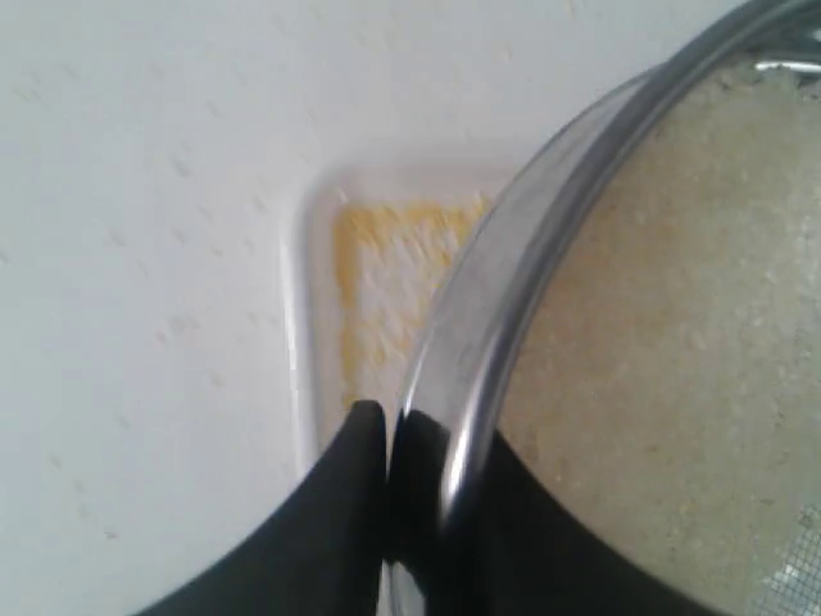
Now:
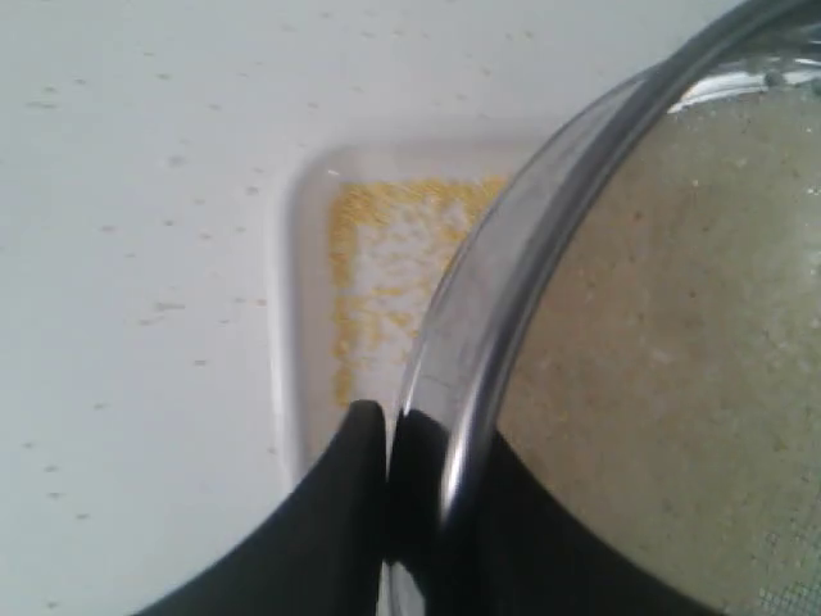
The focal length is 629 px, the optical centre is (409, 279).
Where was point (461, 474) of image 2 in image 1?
moved
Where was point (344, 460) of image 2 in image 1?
on the gripper
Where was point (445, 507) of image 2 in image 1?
moved
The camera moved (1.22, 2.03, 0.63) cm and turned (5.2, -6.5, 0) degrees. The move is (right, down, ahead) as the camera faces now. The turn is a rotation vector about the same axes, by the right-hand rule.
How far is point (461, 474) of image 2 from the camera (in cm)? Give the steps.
Match in image 1: it moved, so can't triangulate
Depth by eye ≈ 8.7 cm
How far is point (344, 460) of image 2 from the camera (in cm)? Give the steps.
Match in image 1: it moves with the camera, so can't triangulate
Depth by eye ≈ 9.3 cm
